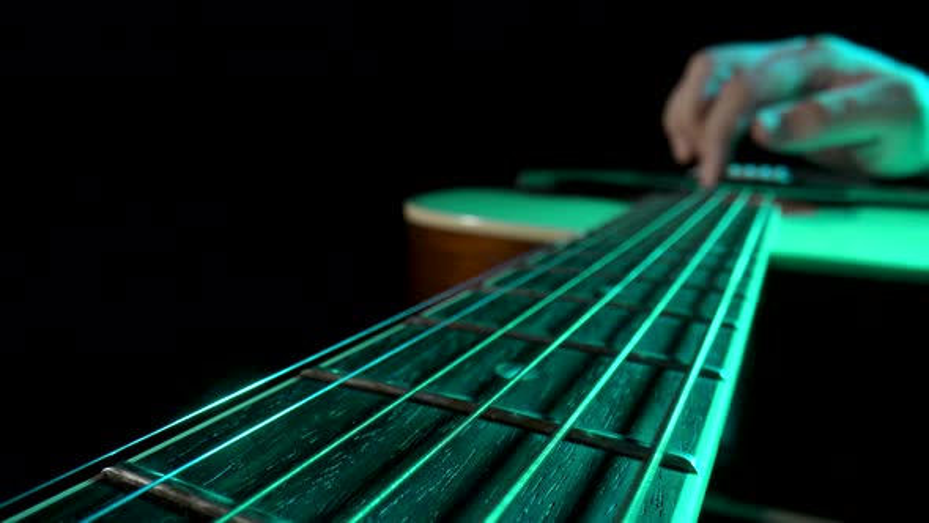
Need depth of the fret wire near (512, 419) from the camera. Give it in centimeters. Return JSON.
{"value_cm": 9.0}

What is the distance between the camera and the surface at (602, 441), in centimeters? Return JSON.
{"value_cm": 8.6}

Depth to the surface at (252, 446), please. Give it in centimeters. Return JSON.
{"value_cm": 8.4}

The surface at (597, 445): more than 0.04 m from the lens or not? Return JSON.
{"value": true}

